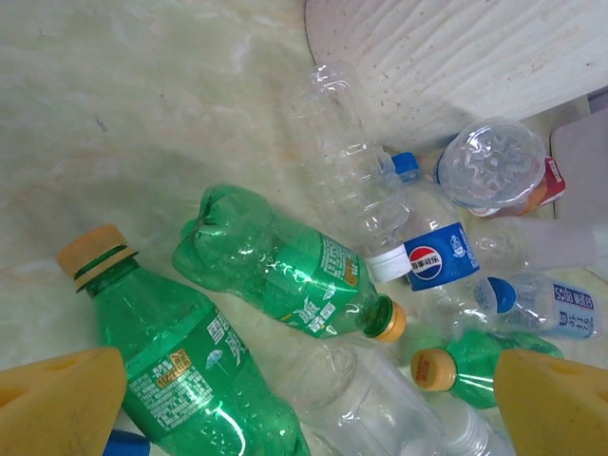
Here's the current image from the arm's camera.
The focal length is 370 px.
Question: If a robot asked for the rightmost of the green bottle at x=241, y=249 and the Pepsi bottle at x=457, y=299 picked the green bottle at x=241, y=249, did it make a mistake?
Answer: yes

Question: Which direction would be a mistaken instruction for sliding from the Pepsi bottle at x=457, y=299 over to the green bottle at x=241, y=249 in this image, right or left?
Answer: right

